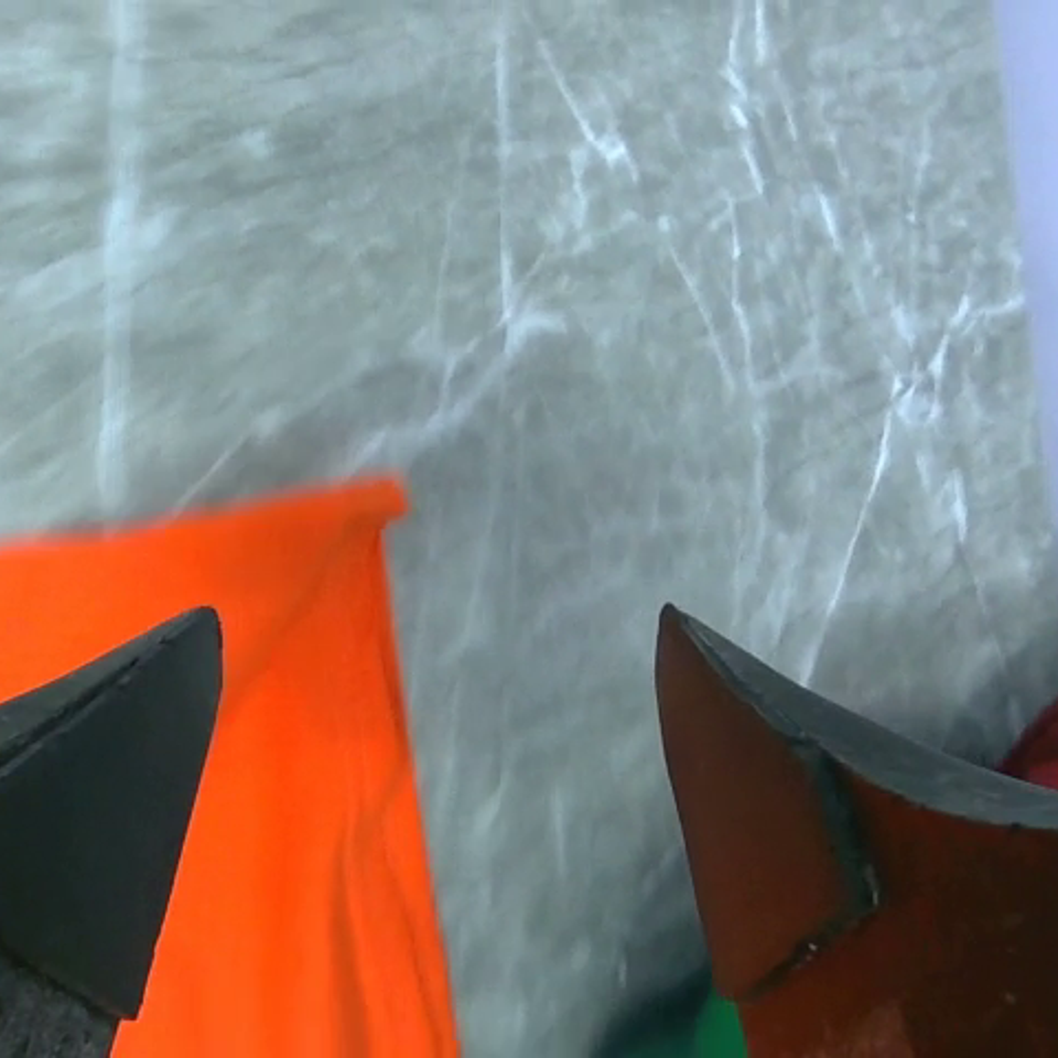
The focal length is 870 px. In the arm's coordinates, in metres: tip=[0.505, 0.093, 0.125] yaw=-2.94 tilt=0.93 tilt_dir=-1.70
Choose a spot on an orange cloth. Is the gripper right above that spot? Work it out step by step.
Orange cloth: at (298, 946)
Going straight down, the gripper lands at: (299, 581)
Gap right in the image ~ -0.002 m
Gap up in the image ~ -0.108 m
Image right, in the arm's axes = (cos(yaw), sin(yaw)) = (cos(-2.94), sin(-2.94)) = (-0.980, -0.200)
Image up, in the arm's axes = (-sin(yaw), cos(yaw)) = (0.200, -0.980)
Move = gap right * image right + gap up * image up = -0.002 * (-0.980, -0.200) + (-0.108) * (0.200, -0.980) = (-0.020, 0.106) m
Goal = tip + move = (0.505, 0.093) + (-0.020, 0.106) = (0.485, 0.199) m
Distance to move = sqrt((-0.020)**2 + 0.106**2) = 0.108 m
Lined up (within 0.02 m)? 0.108 >= 0.02, so no
